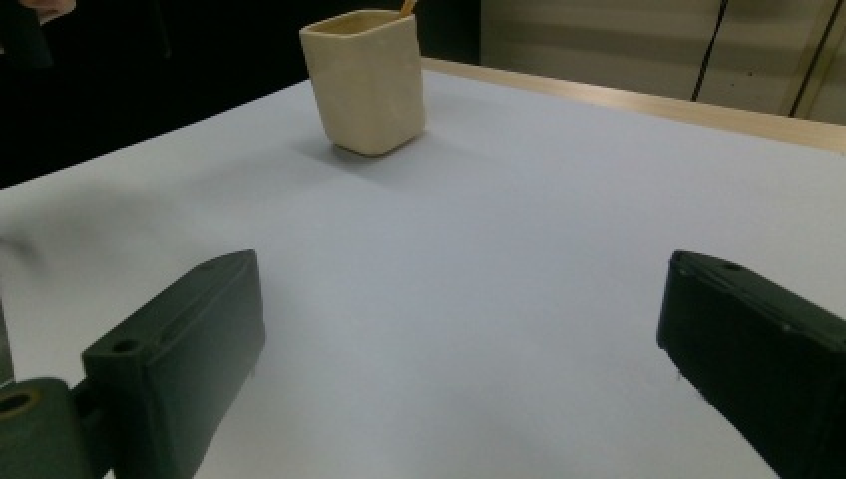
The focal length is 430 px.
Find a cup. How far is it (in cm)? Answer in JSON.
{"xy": [360, 44], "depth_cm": 33.9}
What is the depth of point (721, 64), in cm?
122.5
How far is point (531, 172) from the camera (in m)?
0.35
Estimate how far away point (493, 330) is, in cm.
23.2
